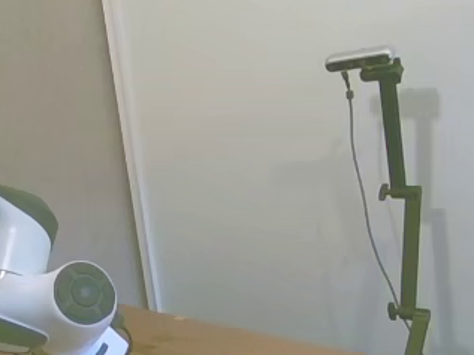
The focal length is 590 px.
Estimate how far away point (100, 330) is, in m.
0.640
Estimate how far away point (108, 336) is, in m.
0.759
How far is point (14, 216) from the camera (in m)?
0.657
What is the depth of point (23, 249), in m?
0.650
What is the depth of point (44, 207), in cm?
68.3
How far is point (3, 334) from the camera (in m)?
0.621
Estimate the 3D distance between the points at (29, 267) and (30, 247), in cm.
2.3
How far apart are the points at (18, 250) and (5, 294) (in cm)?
5.4
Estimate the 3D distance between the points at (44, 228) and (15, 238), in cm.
4.0
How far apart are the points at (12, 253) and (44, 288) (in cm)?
6.2
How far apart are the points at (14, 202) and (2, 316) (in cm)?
13.0
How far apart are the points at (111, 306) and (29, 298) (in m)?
0.087
